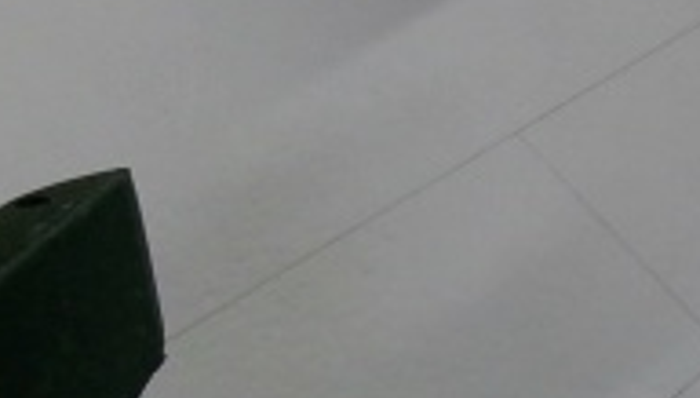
- Can you tell how far the spot at (92, 206) is from the camera?
- 8.5 cm.
- What distance separates the spot at (82, 169) from the camera?
- 25.3 cm.
- What is the depth value of the spot at (311, 166)?
- 24.6 cm.
- How far is the spot at (187, 45) located from the spot at (92, 206)?
- 20.2 cm.
- Which one is farther, camera-wise: the spot at (220, 385) or the spot at (187, 45)?
- The spot at (187, 45).
- Quick one: the spot at (169, 60) nearer the lens than the spot at (9, 231)? Yes or no?
- No.
